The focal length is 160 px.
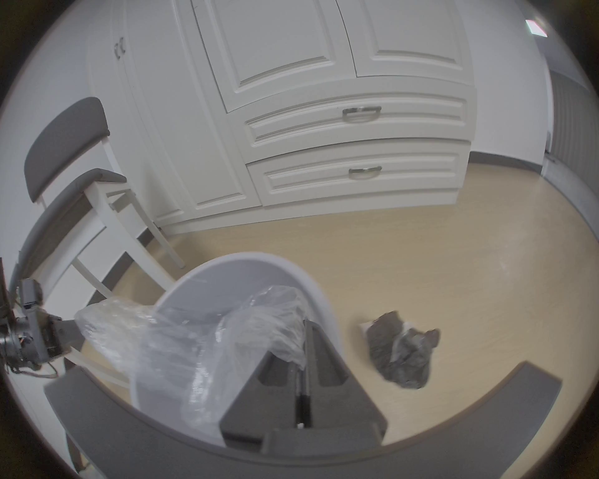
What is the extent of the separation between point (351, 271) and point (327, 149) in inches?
14.56

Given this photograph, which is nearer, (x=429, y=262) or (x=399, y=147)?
(x=429, y=262)

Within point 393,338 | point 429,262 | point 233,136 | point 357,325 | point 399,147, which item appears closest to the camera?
point 393,338

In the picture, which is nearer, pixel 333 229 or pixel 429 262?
pixel 429 262

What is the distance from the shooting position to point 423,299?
0.30 meters

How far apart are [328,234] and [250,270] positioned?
1.300 ft

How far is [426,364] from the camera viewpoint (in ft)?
0.39

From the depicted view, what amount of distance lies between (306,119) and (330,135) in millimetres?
85

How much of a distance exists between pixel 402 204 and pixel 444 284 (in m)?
0.35

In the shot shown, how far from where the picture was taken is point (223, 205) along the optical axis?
668mm

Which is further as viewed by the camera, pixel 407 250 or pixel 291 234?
pixel 291 234

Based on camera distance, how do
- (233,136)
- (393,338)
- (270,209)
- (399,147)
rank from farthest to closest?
(270,209), (233,136), (399,147), (393,338)

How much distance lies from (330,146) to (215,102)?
402 millimetres

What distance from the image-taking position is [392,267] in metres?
0.39

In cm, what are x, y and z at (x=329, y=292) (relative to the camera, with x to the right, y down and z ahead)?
(7.5, 13.1, 38.6)

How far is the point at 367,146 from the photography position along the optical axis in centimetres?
43.1

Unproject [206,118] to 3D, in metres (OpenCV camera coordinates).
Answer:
(-0.314, -0.407, 0.419)

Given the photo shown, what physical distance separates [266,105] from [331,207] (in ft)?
1.37

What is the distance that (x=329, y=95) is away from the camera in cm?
34.7

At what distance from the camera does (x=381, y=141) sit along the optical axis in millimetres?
413

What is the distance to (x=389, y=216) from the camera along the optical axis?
0.54 meters

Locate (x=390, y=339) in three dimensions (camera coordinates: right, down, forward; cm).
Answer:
(10.8, 11.8, 15.8)

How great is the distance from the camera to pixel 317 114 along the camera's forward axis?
38.7 cm
